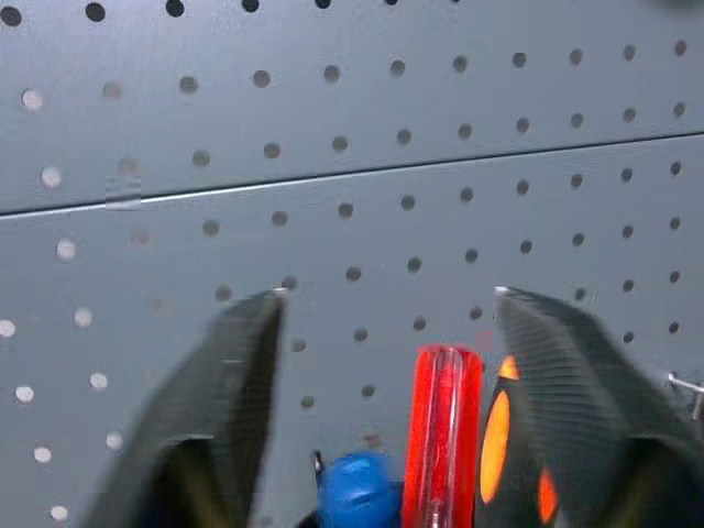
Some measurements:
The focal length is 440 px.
less depth (pixel column 667, row 325 vs pixel column 48, row 239): pixel column 48, row 239
sensor-to-pixel column 547, row 171 distance: 180 millimeters
pixel column 245, row 165 z distance from camera: 157 millimeters
3D distance between pixel column 547, row 171 and pixel column 134, row 378: 184 millimeters
estimated depth of pixel column 134, row 378: 162 millimeters
